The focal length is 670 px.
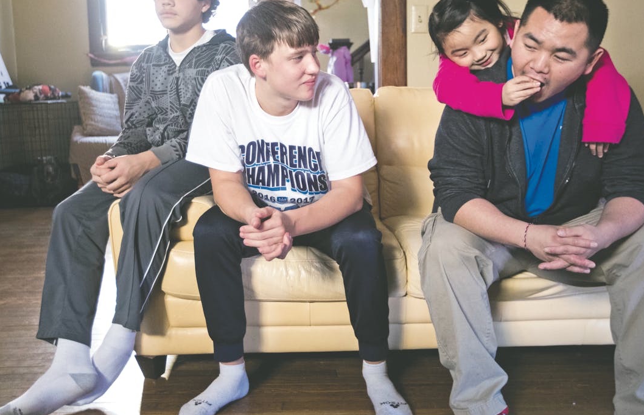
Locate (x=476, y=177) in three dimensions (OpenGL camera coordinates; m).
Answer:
(0.36, 0.07, -1.61)

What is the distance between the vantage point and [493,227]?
4.94ft

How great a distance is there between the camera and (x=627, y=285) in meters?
1.47

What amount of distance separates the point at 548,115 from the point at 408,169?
0.69 m

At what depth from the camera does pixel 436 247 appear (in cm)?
153

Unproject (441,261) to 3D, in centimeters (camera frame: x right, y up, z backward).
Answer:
(26, -12, -151)

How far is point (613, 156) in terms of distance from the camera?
161 centimetres

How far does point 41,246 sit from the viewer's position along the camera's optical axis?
12.2 feet

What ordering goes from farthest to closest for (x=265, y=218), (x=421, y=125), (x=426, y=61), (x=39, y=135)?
(x=39, y=135) > (x=426, y=61) > (x=421, y=125) > (x=265, y=218)

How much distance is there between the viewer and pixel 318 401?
174 centimetres

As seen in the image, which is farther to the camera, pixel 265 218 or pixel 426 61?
pixel 426 61

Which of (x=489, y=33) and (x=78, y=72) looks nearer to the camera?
(x=489, y=33)

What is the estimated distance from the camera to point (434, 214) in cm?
174

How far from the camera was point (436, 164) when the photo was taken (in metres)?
1.65

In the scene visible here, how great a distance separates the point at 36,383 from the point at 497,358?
1.27 metres

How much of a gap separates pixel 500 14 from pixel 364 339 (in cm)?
87

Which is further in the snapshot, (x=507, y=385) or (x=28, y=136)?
(x=28, y=136)

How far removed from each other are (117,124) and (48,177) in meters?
0.73

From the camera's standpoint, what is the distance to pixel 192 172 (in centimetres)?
187

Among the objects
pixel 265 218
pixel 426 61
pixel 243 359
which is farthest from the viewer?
pixel 426 61

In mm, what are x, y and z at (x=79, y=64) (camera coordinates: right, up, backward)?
(-2254, 1332, -6189)

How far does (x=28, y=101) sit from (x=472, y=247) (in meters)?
4.86

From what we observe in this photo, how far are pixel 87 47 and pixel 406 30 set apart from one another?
417 centimetres
